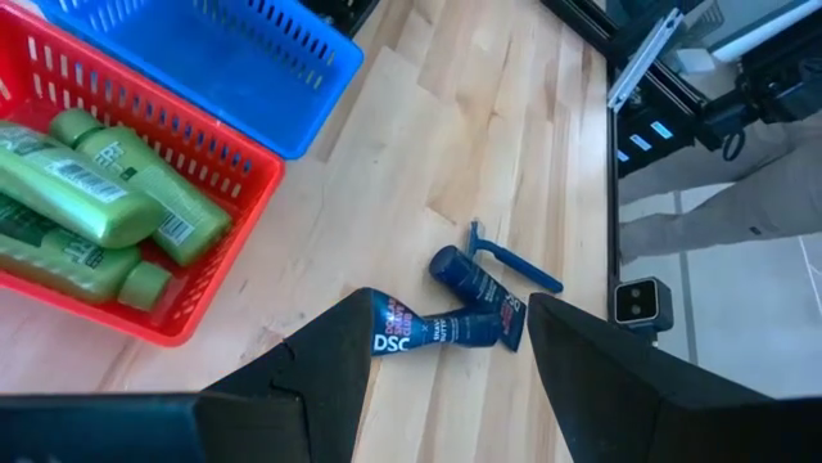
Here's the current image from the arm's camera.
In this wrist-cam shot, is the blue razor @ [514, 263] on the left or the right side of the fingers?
right
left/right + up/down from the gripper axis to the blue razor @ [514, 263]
right 0.078 m, then down 0.094 m
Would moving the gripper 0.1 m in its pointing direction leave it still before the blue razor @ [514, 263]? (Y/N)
Y
